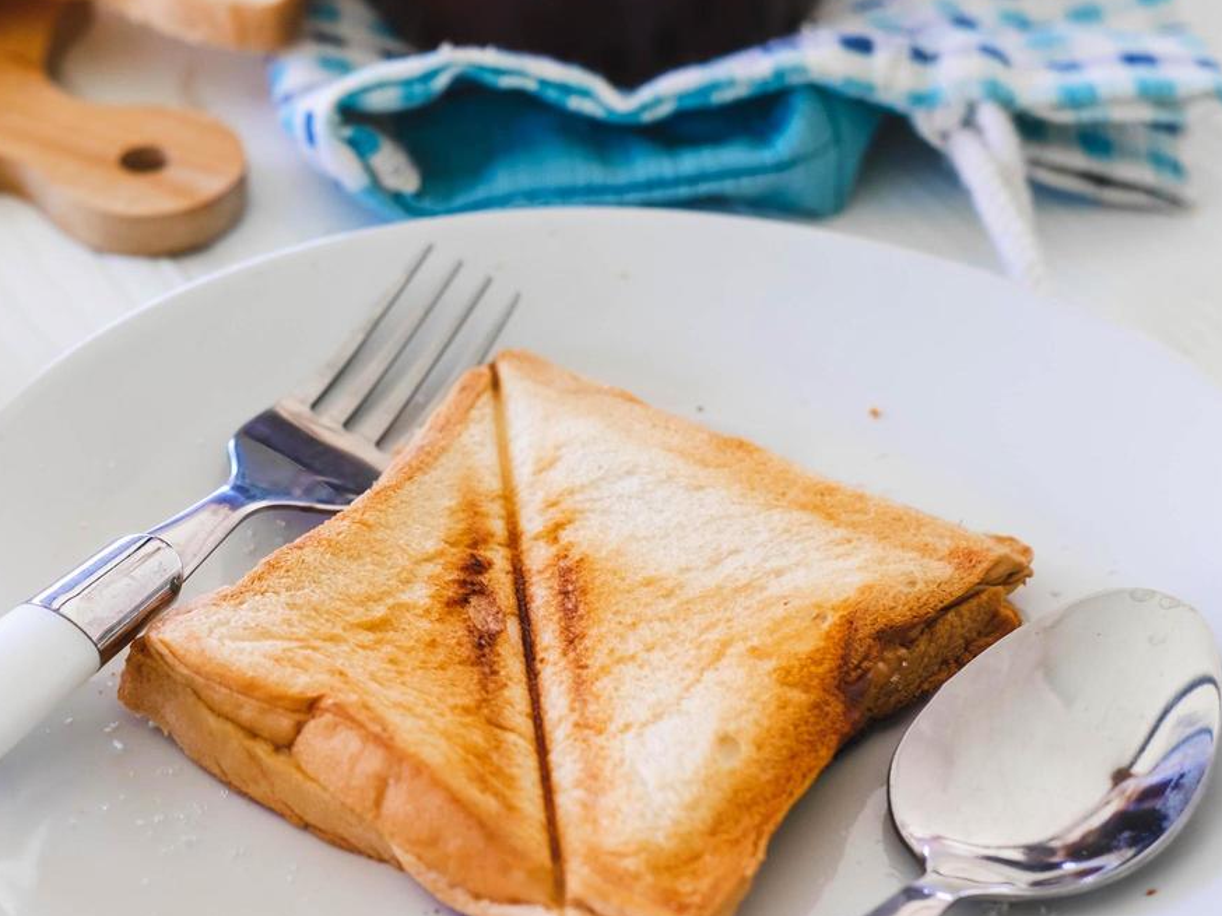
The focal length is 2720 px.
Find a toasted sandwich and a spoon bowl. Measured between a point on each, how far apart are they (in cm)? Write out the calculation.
Toasted sandwich: pixel (571, 662), depth ≈ 47.3 cm
Spoon bowl: pixel (1064, 750), depth ≈ 45.3 cm
Difference across the image ≈ 8.2 cm
Depth difference = 47.3 - 45.3 = 2.0 cm
Straight-line distance = √(difference across the image² + depth difference²) = √(8.2² + 2.0²) = 8.4 cm
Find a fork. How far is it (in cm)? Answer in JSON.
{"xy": [48, 643], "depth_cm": 45.1}
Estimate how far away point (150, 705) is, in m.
0.471
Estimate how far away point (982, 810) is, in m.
0.445
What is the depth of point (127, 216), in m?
0.639
